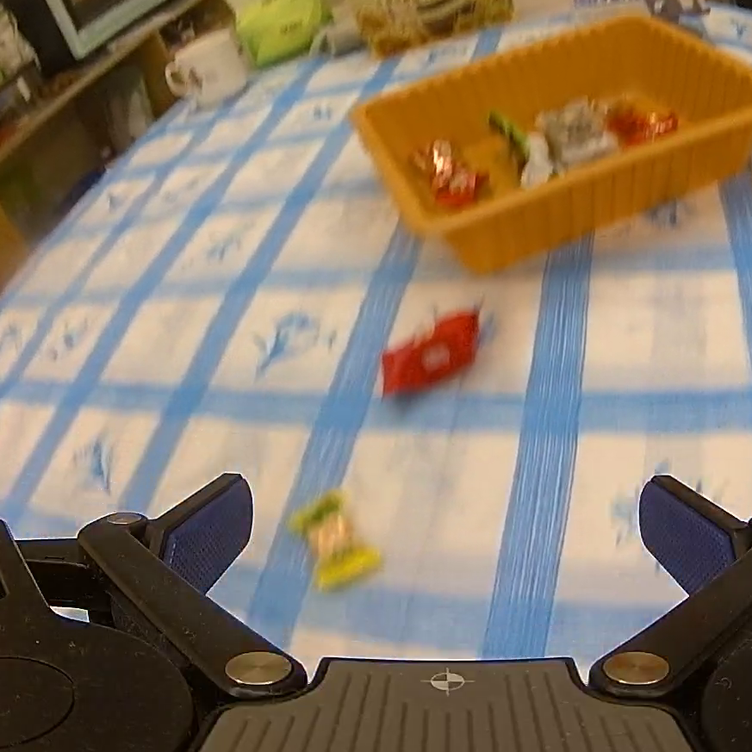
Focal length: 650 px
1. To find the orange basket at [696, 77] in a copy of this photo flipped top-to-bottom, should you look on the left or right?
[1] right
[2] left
1
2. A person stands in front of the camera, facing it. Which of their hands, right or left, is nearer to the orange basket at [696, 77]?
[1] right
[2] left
2
